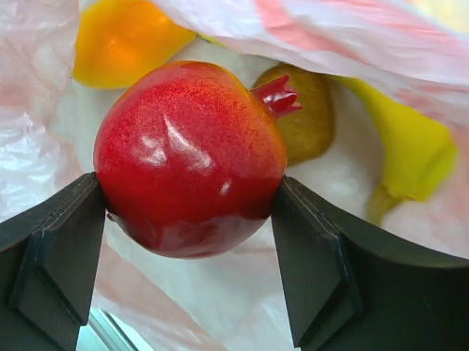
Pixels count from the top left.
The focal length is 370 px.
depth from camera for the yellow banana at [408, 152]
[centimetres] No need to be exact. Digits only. 21
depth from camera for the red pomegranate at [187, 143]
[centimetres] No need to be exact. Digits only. 11
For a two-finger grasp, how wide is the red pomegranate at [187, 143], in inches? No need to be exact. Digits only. 3
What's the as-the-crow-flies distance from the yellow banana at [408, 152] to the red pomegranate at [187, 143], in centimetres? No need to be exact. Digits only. 16
